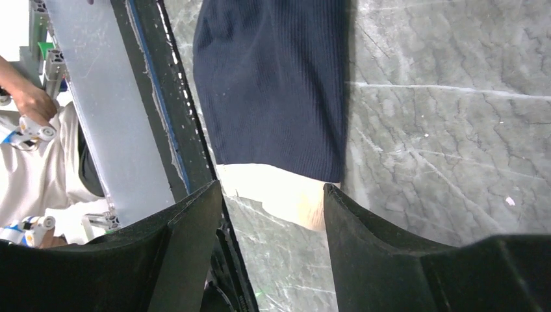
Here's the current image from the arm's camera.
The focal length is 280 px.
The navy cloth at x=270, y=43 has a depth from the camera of 0.19 m.
